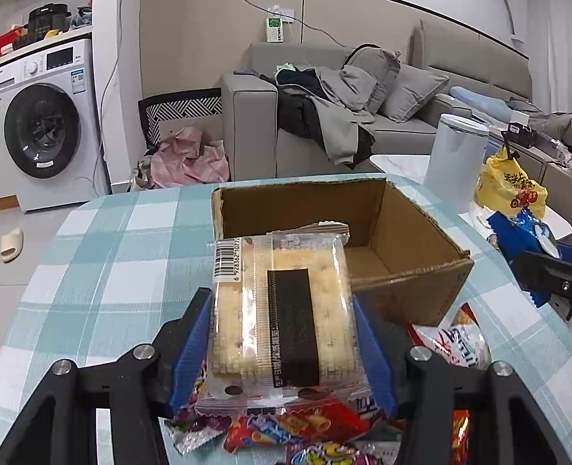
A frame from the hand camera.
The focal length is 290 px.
How far into the scene is the surface at (265,323), counting from the camera?

Maybe 0.107 meters.

Tell me how far it is between the surface at (65,89) and the surface at (360,216).

Best guess: 1.456 meters.

How much distance separates the camera from the surface at (192,420)?

Looks like 0.184 meters.

farther from camera: the surface at (472,152) or the surface at (360,216)?

That's the surface at (472,152).

From the camera's point of view, is the surface at (65,89) more than 0.6 meters away? (yes/no)

Yes

